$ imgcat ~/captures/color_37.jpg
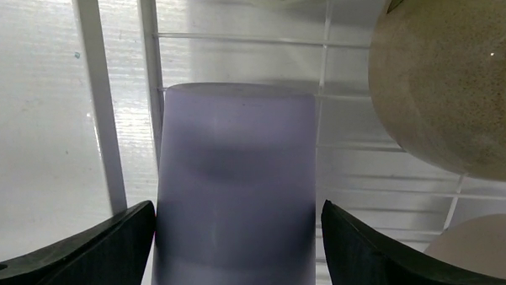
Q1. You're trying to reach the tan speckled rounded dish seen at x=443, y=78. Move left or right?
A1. Right.

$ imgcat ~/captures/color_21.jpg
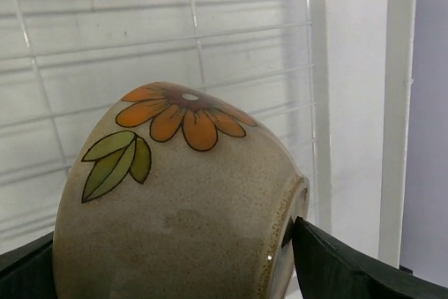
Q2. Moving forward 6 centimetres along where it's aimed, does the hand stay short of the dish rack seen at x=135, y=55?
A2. Yes.

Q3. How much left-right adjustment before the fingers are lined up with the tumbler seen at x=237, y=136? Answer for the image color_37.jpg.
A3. Right 0.2 centimetres.

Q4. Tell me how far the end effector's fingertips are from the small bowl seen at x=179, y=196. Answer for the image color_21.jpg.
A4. 4.9 centimetres.

